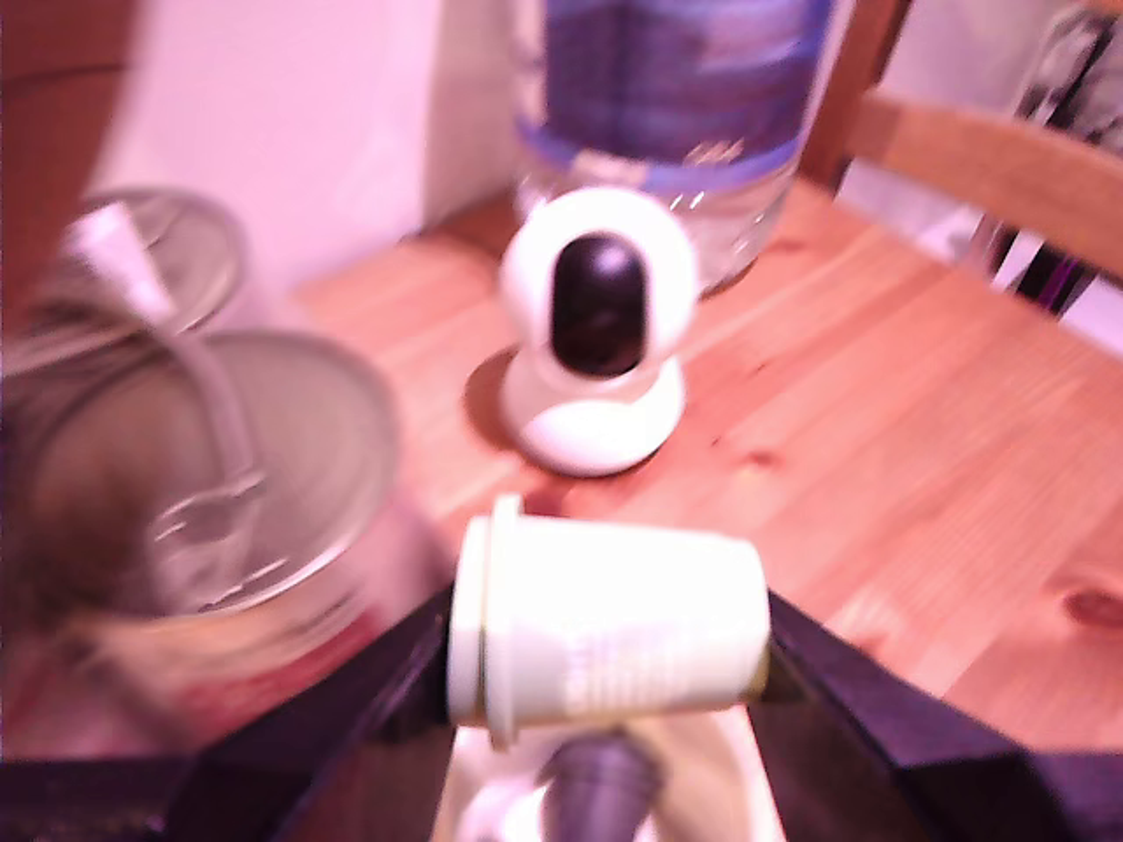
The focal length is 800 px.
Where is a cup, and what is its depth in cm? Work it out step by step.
Position in the image: (586, 621)
Edges: (451, 618), (765, 644)
Apparent size = √((765 - 451)² + (644 - 618)²) = 315 px
Physical size ≈ 4.1 cm
Distance = focal length × physical size / apparent size = 800 × 4.1 / 315 = 10.4 cm
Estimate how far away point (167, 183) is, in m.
0.363
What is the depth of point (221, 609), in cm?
18.5
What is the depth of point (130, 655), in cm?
19.5
